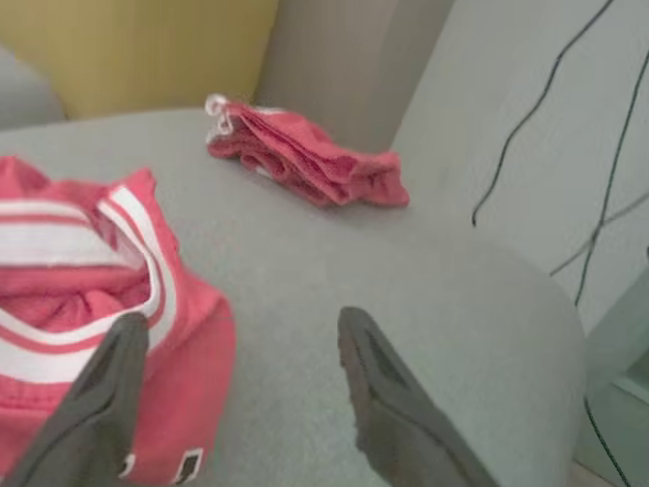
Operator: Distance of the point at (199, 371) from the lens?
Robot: 173mm
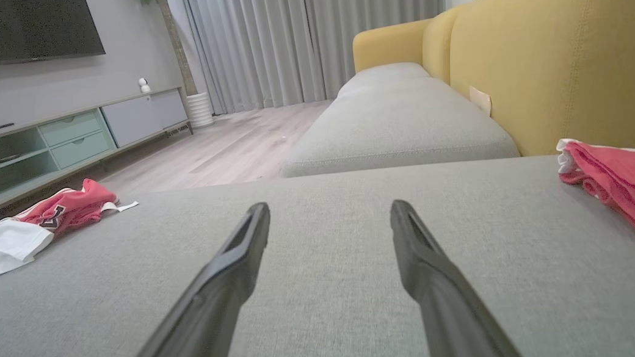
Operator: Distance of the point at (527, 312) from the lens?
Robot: 201mm
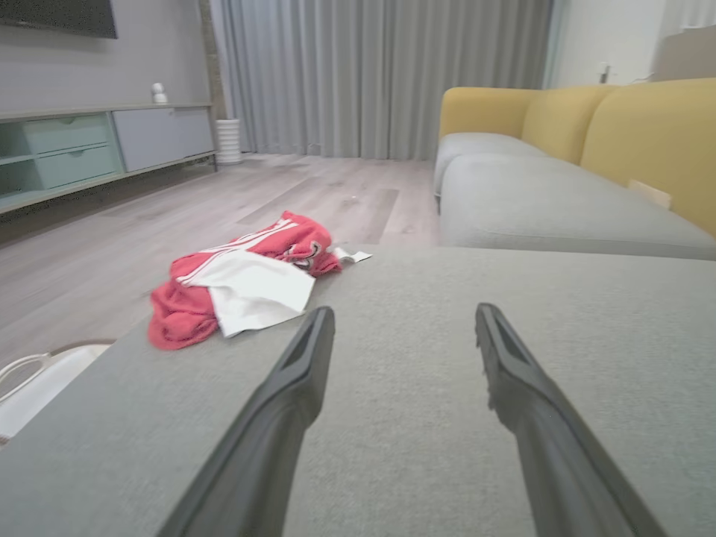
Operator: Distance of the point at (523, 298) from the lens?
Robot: 368mm
